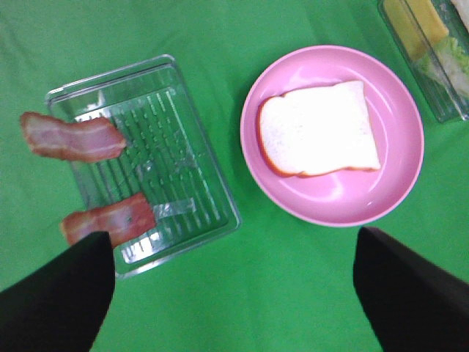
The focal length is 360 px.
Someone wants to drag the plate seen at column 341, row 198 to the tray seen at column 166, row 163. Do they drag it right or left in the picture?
left
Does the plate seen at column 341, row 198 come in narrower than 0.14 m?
no
